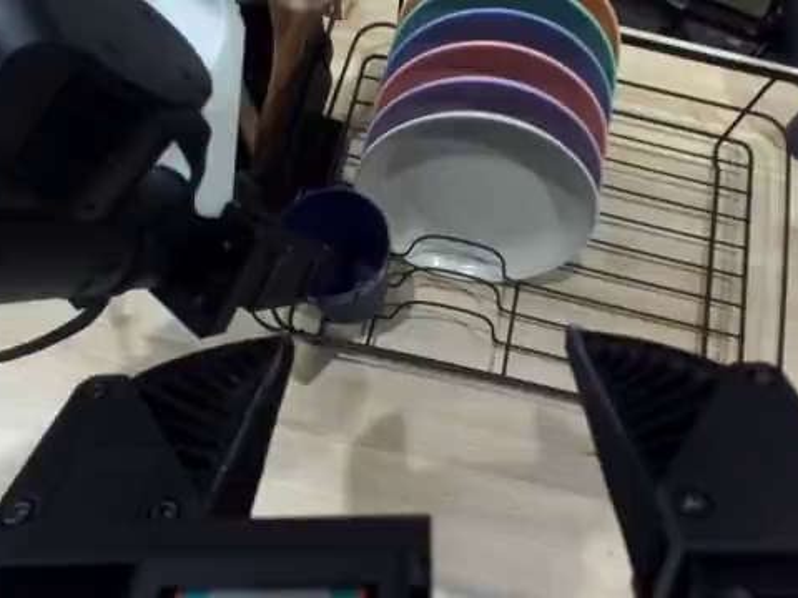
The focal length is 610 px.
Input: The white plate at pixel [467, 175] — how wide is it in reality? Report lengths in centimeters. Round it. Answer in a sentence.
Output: The true width of the white plate at pixel [467, 175] is 17 centimeters.
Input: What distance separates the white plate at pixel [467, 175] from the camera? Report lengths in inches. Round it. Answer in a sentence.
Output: The distance between the lens and the white plate at pixel [467, 175] is 17 inches.
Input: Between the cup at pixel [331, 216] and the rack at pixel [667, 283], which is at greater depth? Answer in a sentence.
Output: Comparing the cup at pixel [331, 216] with the rack at pixel [667, 283], the object at greater depth is the rack.
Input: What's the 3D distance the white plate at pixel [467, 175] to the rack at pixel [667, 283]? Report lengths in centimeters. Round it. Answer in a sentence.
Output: Taking depth into account, the white plate at pixel [467, 175] and the rack at pixel [667, 283] are 22 centimeters apart.
